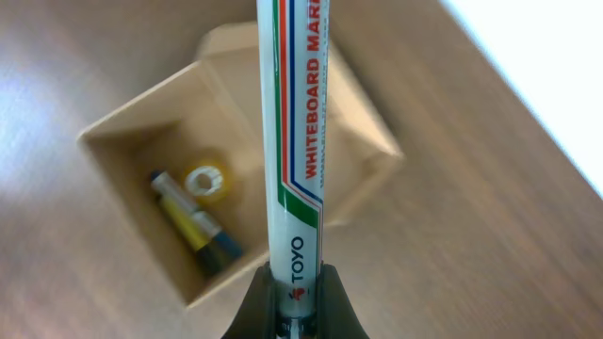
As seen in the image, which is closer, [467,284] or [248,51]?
[248,51]

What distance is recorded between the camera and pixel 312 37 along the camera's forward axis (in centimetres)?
6.5

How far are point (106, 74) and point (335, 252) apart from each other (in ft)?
1.204

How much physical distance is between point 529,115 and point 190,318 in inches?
20.37

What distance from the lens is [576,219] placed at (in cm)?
40.7

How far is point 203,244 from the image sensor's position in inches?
14.02

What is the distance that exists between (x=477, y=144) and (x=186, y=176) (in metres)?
0.381

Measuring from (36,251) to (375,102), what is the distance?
46.0cm

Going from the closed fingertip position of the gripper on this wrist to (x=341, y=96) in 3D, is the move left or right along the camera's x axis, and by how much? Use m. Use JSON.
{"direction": "right", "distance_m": 0.051}

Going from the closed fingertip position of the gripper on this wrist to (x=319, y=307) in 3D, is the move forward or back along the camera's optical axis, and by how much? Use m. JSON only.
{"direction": "back", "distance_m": 0.026}

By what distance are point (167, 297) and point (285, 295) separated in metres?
0.350

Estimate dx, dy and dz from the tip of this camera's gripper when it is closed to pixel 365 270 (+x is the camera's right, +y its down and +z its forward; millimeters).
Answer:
(84, 95, 292)

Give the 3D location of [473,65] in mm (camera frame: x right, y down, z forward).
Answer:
(238, -140, 413)

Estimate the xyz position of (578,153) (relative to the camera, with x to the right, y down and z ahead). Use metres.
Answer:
(0.370, -0.019, 0.401)

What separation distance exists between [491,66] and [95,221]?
1.817ft

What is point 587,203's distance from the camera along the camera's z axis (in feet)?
1.344

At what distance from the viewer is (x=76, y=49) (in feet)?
1.258

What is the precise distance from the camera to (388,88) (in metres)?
0.404

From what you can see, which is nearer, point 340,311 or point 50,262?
point 340,311

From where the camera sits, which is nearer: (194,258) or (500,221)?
(194,258)

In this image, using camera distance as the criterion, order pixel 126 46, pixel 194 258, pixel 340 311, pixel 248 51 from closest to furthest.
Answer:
pixel 340 311 → pixel 248 51 → pixel 194 258 → pixel 126 46

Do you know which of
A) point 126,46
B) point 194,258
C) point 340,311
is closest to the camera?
point 340,311

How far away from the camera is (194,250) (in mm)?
359

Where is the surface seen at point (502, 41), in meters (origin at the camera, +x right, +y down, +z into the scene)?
(0.262, -0.163, 0.390)

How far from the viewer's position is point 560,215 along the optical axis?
16.00 inches

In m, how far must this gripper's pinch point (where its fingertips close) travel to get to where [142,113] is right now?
0.286

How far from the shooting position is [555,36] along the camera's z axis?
1.085 ft
